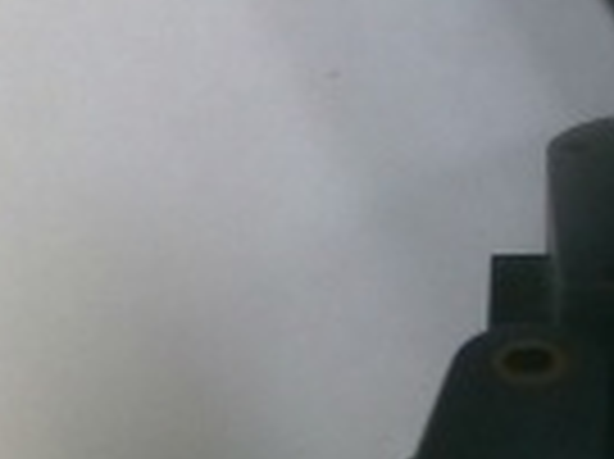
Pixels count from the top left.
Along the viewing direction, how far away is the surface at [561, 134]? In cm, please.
10.6 cm

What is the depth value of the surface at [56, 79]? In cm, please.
14.2 cm

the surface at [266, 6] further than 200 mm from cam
no

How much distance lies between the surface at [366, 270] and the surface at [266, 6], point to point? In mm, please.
35 mm

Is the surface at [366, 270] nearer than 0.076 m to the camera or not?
no

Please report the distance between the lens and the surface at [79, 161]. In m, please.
0.141 m

